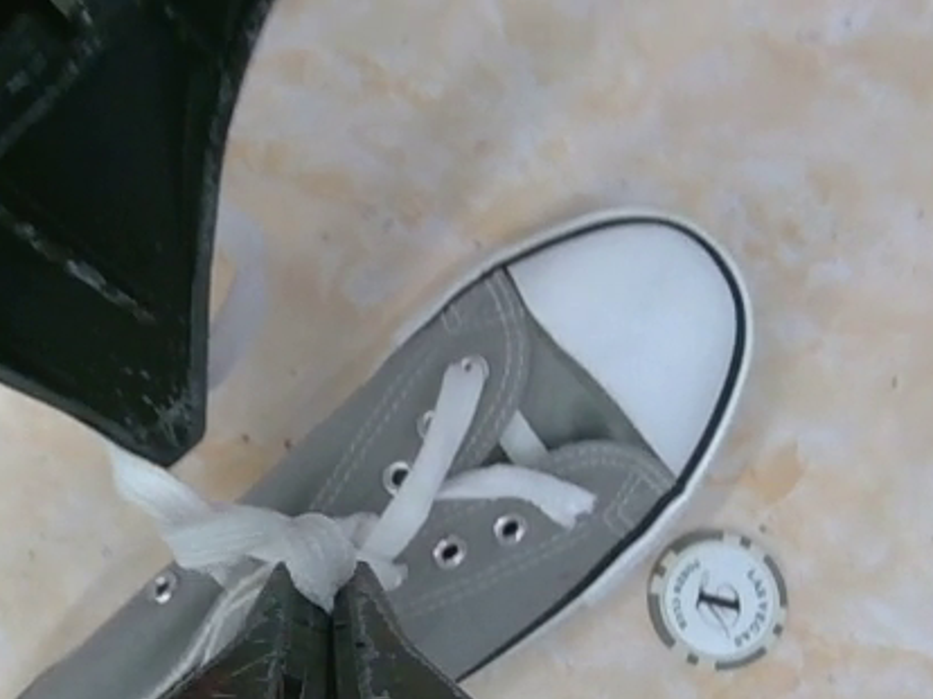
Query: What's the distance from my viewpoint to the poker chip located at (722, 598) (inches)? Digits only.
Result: 11.1
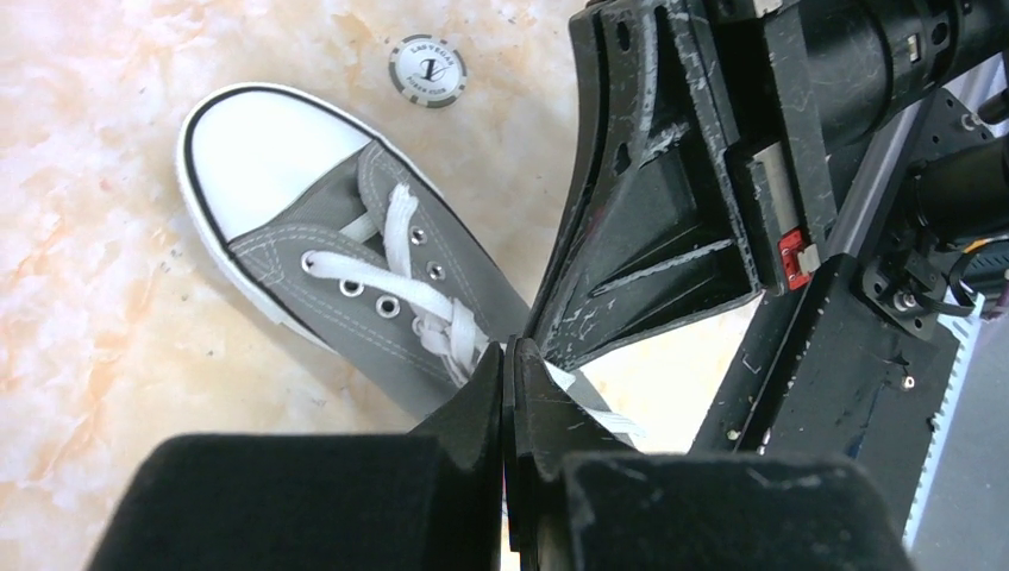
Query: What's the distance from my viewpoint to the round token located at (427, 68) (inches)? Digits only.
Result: 10.5
